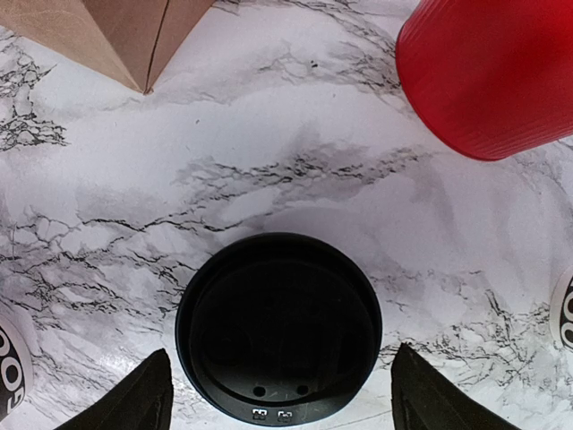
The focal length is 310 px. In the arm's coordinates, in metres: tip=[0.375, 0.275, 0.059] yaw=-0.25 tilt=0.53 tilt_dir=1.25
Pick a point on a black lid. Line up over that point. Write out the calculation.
Black lid: pixel (279, 324)
Where the gripper would land: (281, 365)
Gap right in the image ≈ -0.001 m
Gap up in the image ≈ 0.015 m
Image right, in the arm's axes = (cos(yaw), sin(yaw)) = (cos(-0.25), sin(-0.25)) = (0.969, -0.247)
Image up, in the arm's axes = (-sin(yaw), cos(yaw)) = (0.247, 0.969)
Move = gap right × image right + gap up × image up = -0.001 × (0.969, -0.247) + 0.015 × (0.247, 0.969) = (0.003, 0.015) m
New position = tip + move = (0.375, 0.275) + (0.003, 0.015) = (0.378, 0.290) m
Distance to move = √(0.003² + 0.015²) = 0.015 m
Already lined up (within 0.02 m)? 0.015 < 0.02, so yes
